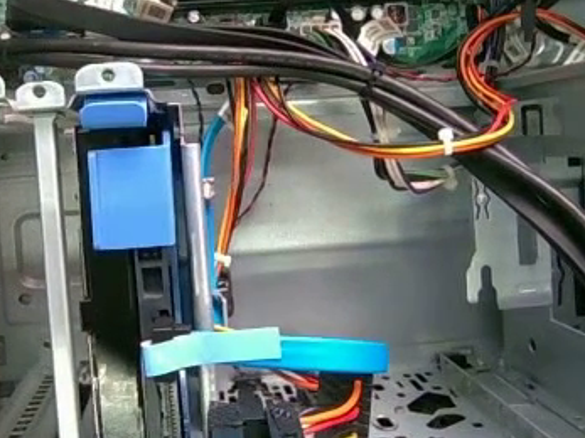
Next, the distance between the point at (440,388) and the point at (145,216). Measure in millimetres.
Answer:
200 millimetres
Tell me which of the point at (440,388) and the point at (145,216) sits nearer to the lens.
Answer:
the point at (145,216)
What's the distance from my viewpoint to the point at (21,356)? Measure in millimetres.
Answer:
318 millimetres
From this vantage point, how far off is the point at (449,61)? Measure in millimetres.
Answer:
330 millimetres
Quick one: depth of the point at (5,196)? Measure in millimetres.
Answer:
310 millimetres
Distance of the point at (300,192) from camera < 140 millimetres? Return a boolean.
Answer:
false
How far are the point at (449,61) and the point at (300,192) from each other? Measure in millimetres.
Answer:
96 millimetres
